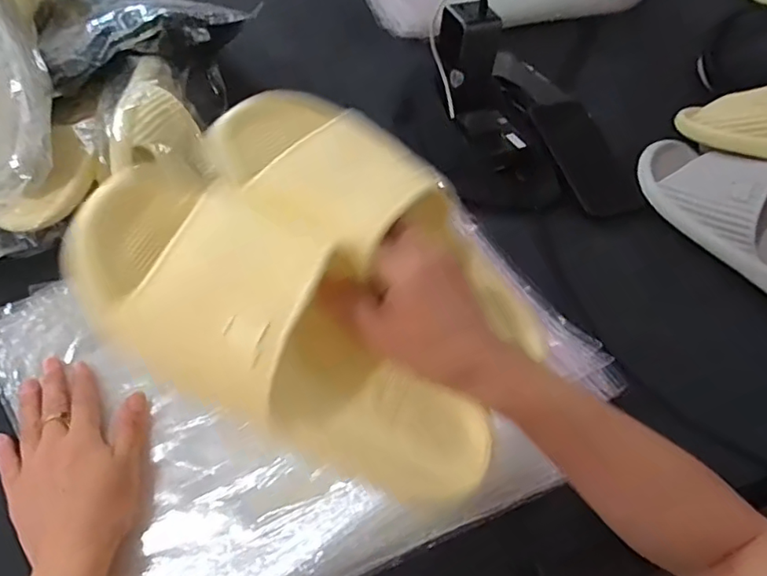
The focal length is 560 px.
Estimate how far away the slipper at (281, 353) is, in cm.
30.9
